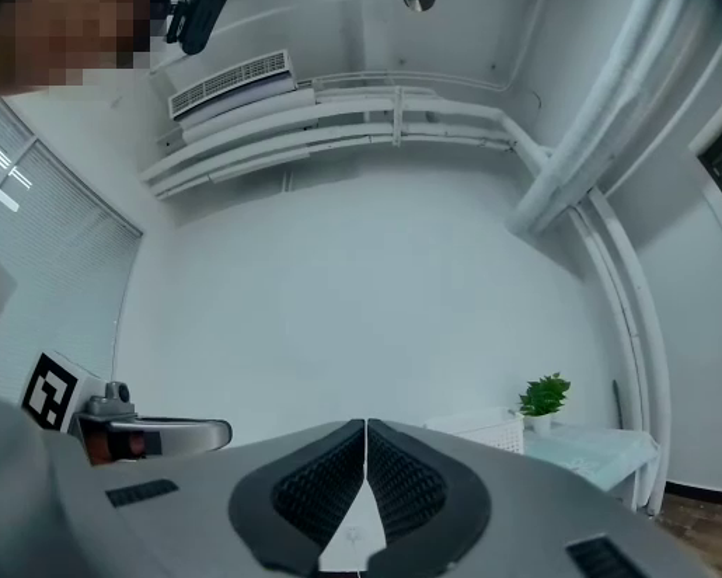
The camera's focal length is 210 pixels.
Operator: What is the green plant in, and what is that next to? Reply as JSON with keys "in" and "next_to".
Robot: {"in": "white pot", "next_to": "white basket"}
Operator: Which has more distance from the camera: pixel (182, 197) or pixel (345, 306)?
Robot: pixel (182, 197)
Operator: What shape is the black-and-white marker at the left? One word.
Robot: Square
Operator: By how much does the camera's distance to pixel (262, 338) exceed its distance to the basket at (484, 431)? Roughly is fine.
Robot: about 0.60m
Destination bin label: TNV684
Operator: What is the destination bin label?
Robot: The destination bin label is TNV684.
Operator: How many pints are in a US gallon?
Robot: There are 8 pints in a US gallon.
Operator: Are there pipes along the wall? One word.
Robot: Yes
